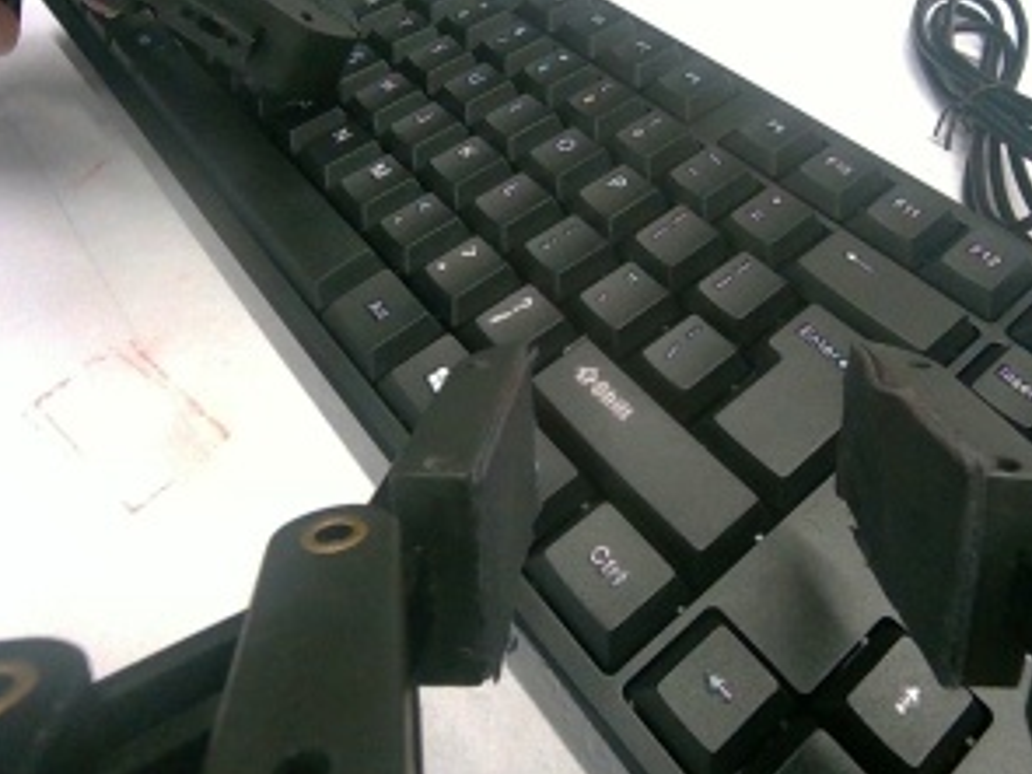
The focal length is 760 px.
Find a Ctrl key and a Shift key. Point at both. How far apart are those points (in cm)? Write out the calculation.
Ctrl key: at (603, 579), depth ≈ 11.9 cm
Shift key: at (610, 425), depth ≈ 13.5 cm
Difference in the image plane ≈ 2.3 cm
Depth difference = 13.5 - 11.9 = 1.6 cm
Total distance = √(difference in the image plane² + depth difference²) = √(2.3² + 1.6²) = 2.8 cm
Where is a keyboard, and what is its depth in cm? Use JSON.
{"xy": [543, 187], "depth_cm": 17.7}
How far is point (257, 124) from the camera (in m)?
0.20
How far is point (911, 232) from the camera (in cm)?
15.6
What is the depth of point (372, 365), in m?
0.15
